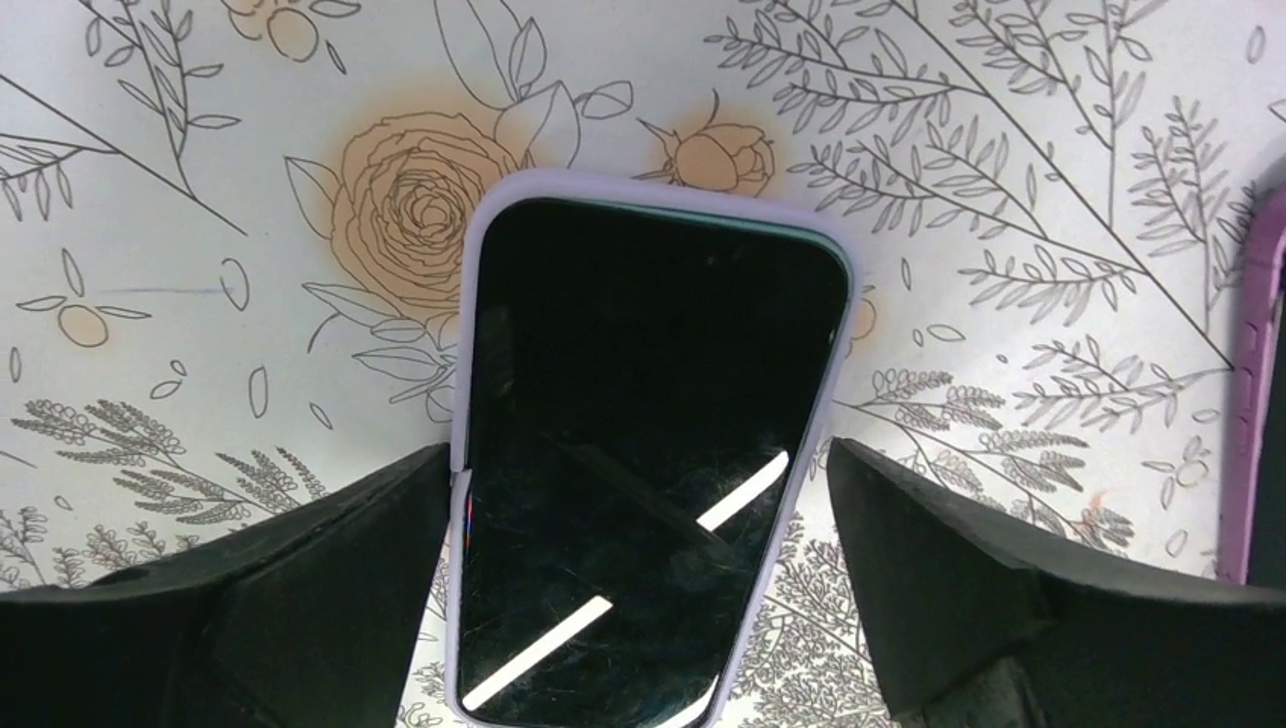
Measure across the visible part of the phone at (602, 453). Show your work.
Real span ≈ 7.9 cm
Opposite edges: (453, 443), (805, 467)
Span in pixels = √((805 − 453)² + (467 − 443)²) = 353 px
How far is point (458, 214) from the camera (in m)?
0.126
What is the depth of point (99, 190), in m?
0.120
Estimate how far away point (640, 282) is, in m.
0.125
